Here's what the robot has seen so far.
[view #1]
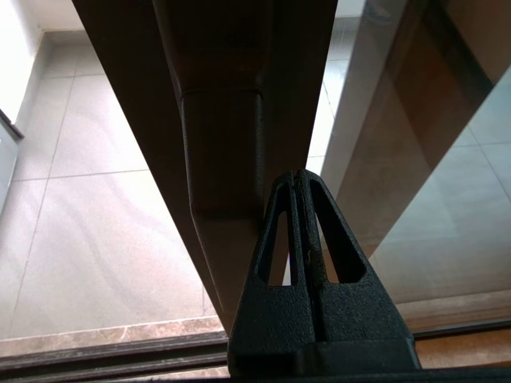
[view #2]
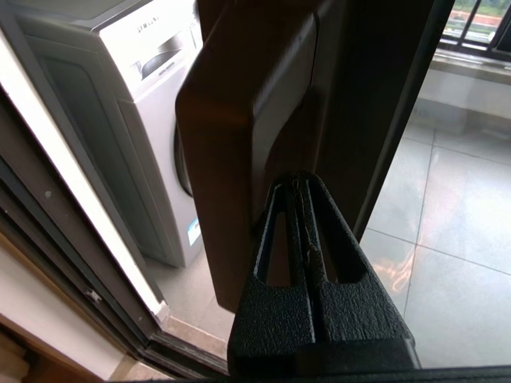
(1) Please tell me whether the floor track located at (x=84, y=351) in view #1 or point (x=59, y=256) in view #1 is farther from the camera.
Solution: Point (x=59, y=256) in view #1.
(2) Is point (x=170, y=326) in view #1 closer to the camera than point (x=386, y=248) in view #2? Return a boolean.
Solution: True
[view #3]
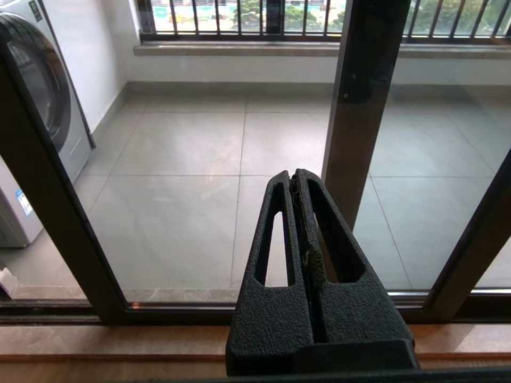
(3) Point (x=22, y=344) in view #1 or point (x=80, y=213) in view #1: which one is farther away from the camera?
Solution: Point (x=80, y=213) in view #1.
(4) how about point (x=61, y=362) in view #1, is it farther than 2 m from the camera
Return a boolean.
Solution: False
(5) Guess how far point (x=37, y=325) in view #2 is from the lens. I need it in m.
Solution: About 0.666 m.
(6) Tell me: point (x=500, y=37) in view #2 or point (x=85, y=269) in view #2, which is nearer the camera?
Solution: Point (x=85, y=269) in view #2.
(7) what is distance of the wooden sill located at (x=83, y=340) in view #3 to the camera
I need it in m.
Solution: About 1.007 m.
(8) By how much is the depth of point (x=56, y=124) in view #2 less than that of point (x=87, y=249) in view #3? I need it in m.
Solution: 0.302 m.
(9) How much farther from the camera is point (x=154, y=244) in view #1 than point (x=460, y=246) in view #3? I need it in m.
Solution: 0.596 m.
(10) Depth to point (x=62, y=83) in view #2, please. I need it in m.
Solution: About 0.715 m.
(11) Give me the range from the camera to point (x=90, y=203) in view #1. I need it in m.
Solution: About 1.351 m.
